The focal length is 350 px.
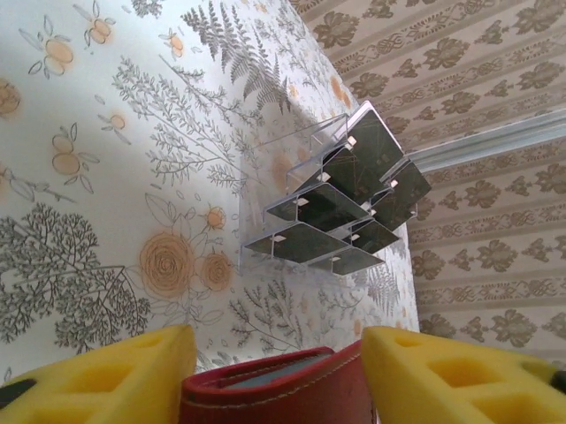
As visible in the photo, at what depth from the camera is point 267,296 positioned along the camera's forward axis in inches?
11.26

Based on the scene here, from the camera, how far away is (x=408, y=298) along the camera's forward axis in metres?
0.65

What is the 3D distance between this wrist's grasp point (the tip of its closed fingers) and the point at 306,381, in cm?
1.1

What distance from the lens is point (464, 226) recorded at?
740 millimetres

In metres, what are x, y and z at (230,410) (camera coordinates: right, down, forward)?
(-0.011, 0.041, 0.070)

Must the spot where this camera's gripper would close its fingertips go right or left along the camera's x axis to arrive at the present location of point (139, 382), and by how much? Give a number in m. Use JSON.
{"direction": "left", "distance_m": 0.028}

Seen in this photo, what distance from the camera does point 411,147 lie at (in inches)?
32.21

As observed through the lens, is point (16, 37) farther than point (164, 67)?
No

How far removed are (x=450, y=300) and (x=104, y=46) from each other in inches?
28.37

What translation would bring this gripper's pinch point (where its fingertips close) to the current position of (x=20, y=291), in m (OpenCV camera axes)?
(-0.113, -0.001, 0.049)

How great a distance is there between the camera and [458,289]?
2.291 feet

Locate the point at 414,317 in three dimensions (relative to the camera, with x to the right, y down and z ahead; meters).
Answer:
(0.245, 0.201, 0.655)

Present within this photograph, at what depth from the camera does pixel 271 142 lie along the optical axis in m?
0.34

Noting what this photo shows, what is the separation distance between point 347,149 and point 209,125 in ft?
0.35

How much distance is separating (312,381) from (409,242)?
2.488 feet

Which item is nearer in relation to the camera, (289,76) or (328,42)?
(289,76)

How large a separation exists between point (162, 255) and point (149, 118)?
8.8 centimetres

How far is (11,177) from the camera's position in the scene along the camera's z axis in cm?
14.9

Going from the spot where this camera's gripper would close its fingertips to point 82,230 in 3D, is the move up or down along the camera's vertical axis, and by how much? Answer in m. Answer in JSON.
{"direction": "up", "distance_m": 0.026}

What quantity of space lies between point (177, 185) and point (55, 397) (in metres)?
0.18

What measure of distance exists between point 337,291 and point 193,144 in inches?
9.46

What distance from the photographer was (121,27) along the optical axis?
8.48 inches

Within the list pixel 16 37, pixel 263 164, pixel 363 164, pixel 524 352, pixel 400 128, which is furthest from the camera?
pixel 400 128

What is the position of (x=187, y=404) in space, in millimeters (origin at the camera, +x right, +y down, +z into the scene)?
(-21, 40, 72)

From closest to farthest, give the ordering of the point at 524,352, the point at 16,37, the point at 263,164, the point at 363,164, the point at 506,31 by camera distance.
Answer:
the point at 16,37 → the point at 363,164 → the point at 263,164 → the point at 506,31 → the point at 524,352

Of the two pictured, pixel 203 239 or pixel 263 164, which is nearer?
pixel 203 239

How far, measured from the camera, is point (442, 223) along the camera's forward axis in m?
0.77
